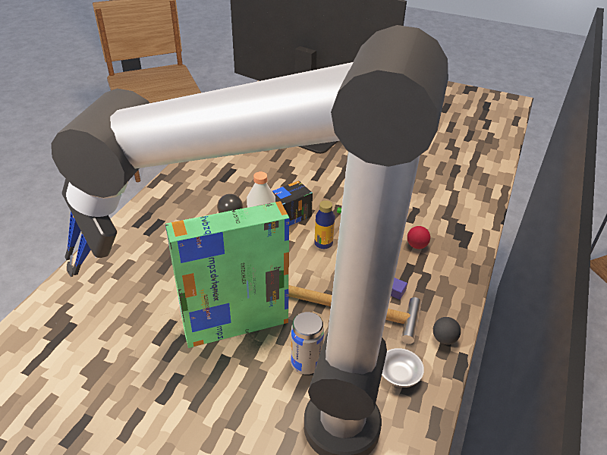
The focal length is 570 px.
The jar at pixel (306,342) is how far from the spot at pixel (109,96)? (Unit: cm) Digits only. 55.0
Next, the distance between the ball at pixel (418,237) and the box at pixel (231,271). (Unit: cm) Digits only. 51.4
How far does the camera sit from the spot at pixel (313,235)? (Unit: cm) Digits only. 144.5
Work out how far the jar at pixel (306,342) is from the camera's viewpoint. (Unit: cm) Digits only. 106.1
From where this photo was taken, how far away is the box at pixel (231,271)? (Unit: cm) Digits only. 107.5
So how much further back is the ball at pixel (418,237) than the spot at pixel (430,365), then? (Unit: cm) Digits only. 22.3
